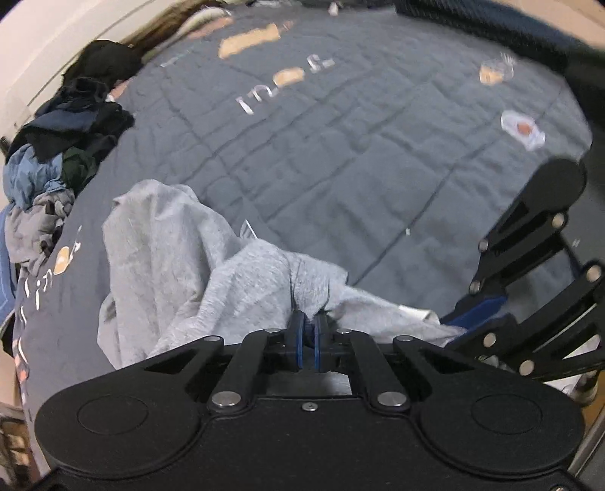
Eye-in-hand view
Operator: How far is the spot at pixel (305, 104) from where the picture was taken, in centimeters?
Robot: About 37.3 centimeters
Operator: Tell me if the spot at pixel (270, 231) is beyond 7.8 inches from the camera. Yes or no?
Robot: Yes
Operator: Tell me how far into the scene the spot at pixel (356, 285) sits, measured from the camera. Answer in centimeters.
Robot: About 22.7 centimeters
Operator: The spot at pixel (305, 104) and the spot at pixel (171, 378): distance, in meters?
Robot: About 0.395 meters
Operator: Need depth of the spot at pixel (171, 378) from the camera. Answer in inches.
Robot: About 2.5 inches
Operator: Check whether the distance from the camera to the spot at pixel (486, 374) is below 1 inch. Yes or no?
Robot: No
